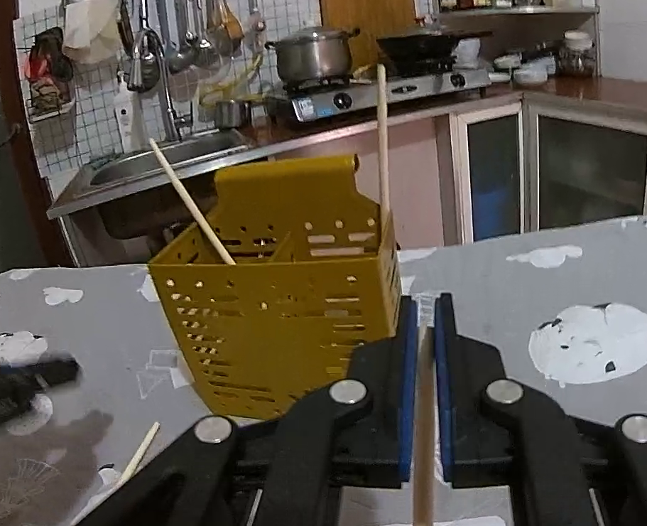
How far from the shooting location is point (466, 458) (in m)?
0.069

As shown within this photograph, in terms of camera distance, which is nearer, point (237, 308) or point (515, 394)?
point (515, 394)

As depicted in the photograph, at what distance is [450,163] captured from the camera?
1.352m

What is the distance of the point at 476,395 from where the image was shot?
0.268ft

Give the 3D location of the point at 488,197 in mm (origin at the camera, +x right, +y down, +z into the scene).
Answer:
(582, -224, 1454)

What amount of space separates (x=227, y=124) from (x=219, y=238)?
1228 millimetres

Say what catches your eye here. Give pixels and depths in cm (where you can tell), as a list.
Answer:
- yellow basket (280,295): 25.2 cm
- chopstick (422,508)

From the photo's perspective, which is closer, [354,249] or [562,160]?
[354,249]

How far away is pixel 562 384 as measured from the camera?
0.881 feet

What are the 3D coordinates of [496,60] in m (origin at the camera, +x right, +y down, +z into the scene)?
(0.774, -0.928, 1.745)

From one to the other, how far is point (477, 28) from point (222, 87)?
1.190m

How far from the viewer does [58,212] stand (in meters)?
0.961

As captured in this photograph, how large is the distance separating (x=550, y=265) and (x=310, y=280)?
0.272 meters

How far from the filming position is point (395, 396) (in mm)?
86

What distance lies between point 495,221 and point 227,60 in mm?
1146

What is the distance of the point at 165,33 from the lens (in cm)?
132.9

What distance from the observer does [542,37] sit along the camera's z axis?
1639 mm

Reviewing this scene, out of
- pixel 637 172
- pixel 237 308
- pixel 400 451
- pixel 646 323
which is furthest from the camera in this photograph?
pixel 637 172
